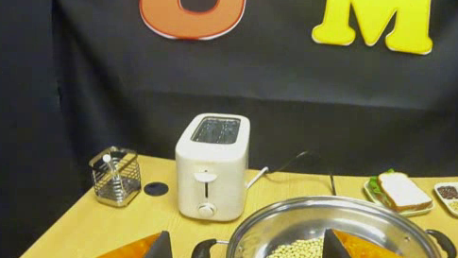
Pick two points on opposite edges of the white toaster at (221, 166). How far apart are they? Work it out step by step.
True span ≈ 11.4 cm
Opposite edges: (176, 165), (246, 168)
Span in the image = √((246 − 176)² + (168 − 165)²) = 70 px
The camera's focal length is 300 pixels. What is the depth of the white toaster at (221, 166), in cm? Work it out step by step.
Distance = focal length × true span / span in the image = 300 × 11.4 / 70 = 48.9 cm
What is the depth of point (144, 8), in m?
0.679
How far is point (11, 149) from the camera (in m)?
0.542
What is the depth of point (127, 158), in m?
0.535
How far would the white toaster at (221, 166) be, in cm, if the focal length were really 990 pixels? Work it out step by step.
Distance = focal length × true span / span in the image = 990 × 11.4 / 70 = 161.2 cm
